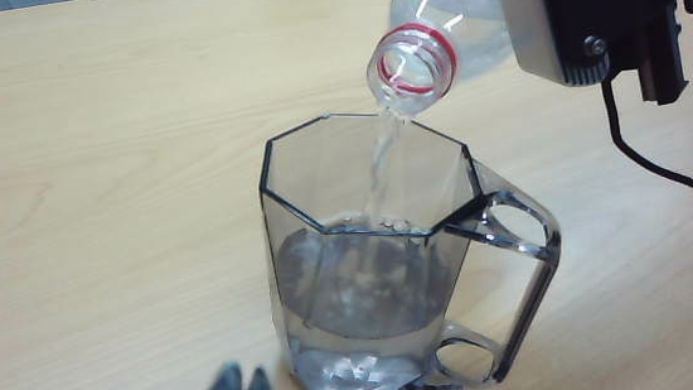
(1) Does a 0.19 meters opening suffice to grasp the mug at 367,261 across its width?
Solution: yes
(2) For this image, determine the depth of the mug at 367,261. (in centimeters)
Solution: around 18.6 centimeters
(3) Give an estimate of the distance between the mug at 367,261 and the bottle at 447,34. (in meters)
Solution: around 0.096 meters
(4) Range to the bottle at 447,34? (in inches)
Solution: around 8.7 inches
